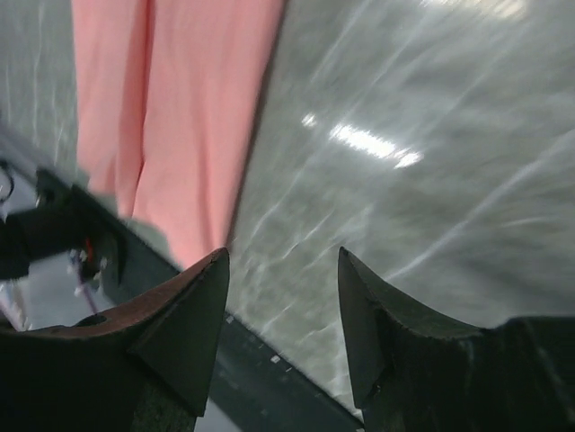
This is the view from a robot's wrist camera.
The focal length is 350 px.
How much lateral travel brings the tool tip in line with the pink cloth @ [171, 69]? Measure in metres. Answer: Left by 0.087 m.
From where this photo was taken, how far away is the pink cloth @ [171, 69]? Measure in metres. Answer: 0.258 m.
